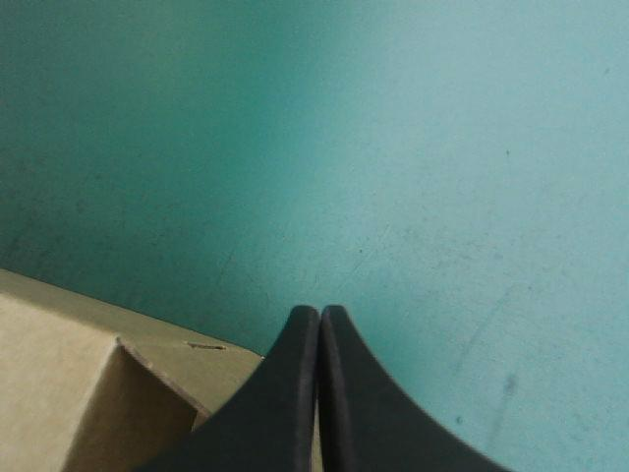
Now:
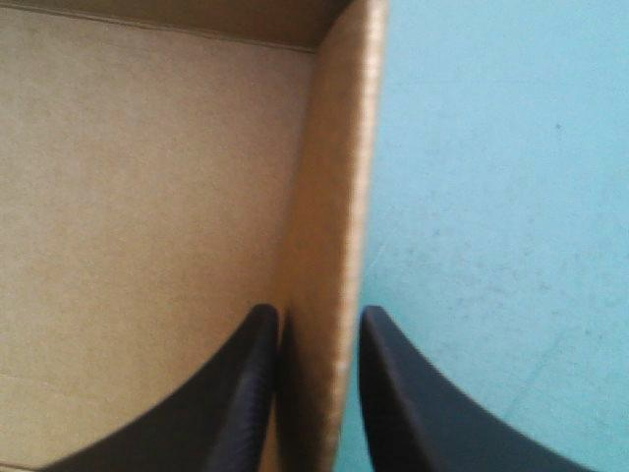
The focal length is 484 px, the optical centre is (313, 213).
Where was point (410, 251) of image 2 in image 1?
[407, 230]
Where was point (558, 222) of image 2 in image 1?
[508, 214]
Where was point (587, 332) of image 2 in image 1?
[529, 287]
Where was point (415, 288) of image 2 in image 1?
[410, 254]
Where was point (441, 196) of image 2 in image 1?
[429, 195]
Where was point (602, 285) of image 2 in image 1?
[540, 256]
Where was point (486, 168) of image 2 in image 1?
[458, 178]
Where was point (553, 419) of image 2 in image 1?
[505, 345]
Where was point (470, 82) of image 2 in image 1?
[448, 124]
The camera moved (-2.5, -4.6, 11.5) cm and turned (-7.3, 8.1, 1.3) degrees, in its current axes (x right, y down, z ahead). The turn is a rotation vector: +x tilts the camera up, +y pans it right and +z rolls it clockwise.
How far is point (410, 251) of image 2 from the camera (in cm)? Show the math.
In image 1: (407, 230)
Lens distortion: small
With the camera's turn undone = (407, 230) rotated by (7.3, -8.1, -1.3) degrees = (337, 167)
Shift in y = 167 - 251 = -84 px
Pixels from centre = 167 - 213 = -46 px
Depth = (focal length * move down - pixels from centre * move ahead) / shift = (484 * (-4.6) - (-46) * 11.5) / (-84) = (-2226.4 - (-529)) / (-84) = -1697.4 / (-84) = 20.2 cm
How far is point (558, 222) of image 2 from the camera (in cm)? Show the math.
In image 1: (508, 214)
Lens distortion: small
With the camera's turn undone = (508, 214) rotated by (7.3, -8.1, -1.3) degrees = (433, 150)
Shift in x = 433 - 558 = -125 px
Pixels from centre = 433 - 313 = 120 px
Depth = (focal length * move right - pixels from centre * move ahead) / shift = (484 * (-2.5) - 120 * 11.5) / (-125) = (-1210 - 1380) / (-125) = -2590 / (-125) = 20.7 cm
